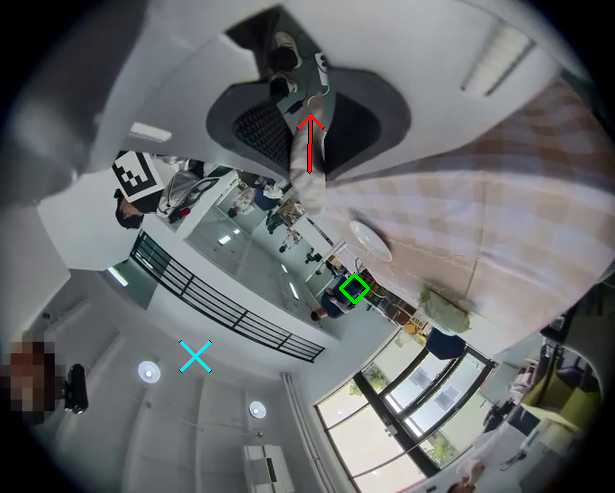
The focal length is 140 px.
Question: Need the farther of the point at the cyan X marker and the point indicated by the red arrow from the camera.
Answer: the point at the cyan X marker

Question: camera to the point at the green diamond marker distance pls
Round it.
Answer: about 2.3 m

